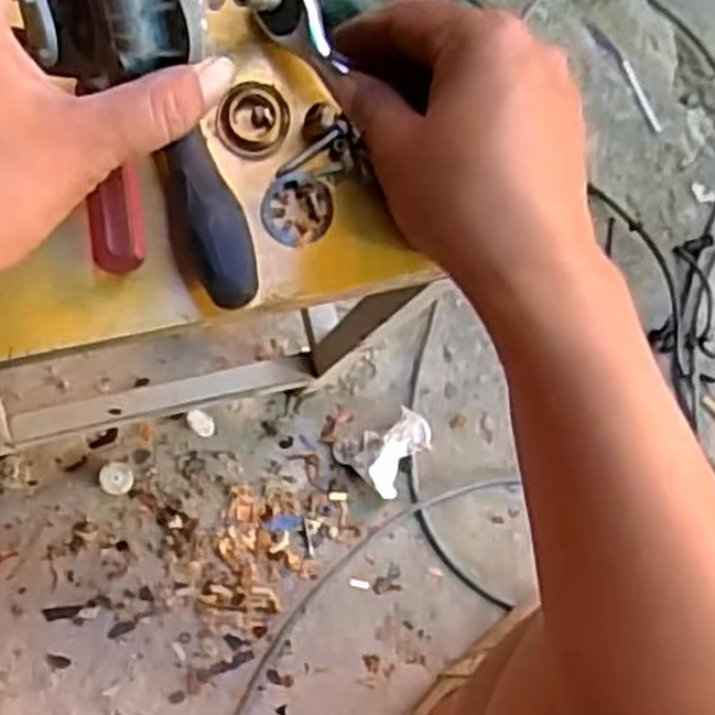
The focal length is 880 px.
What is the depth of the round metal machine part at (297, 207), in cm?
40.3
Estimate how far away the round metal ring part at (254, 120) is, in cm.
40.3
